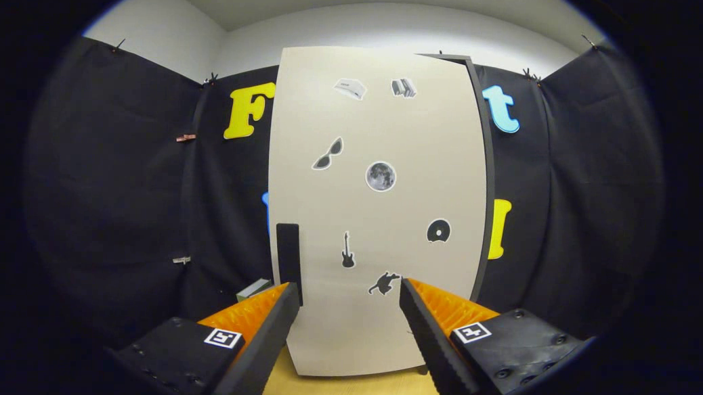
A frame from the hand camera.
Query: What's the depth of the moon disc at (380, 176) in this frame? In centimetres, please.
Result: 32.7 centimeters.
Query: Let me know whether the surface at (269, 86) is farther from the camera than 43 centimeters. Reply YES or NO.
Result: YES.
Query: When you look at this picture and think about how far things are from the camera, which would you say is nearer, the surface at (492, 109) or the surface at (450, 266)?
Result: The surface at (450, 266).
